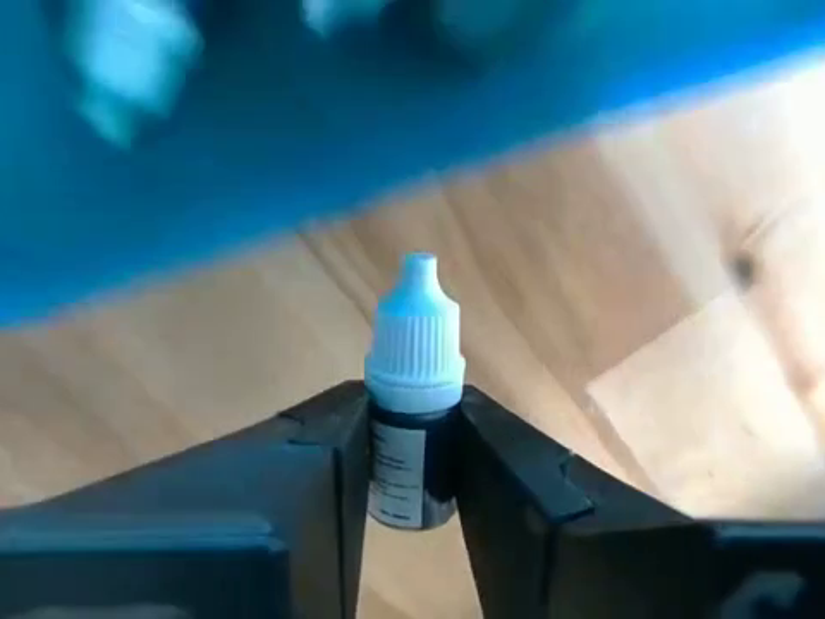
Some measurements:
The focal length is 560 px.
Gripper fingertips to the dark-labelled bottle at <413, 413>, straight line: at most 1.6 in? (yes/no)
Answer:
Yes.
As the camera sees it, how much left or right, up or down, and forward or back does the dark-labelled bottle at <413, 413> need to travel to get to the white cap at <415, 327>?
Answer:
0.0 in to the right, 0.6 in up, 0.0 in back.
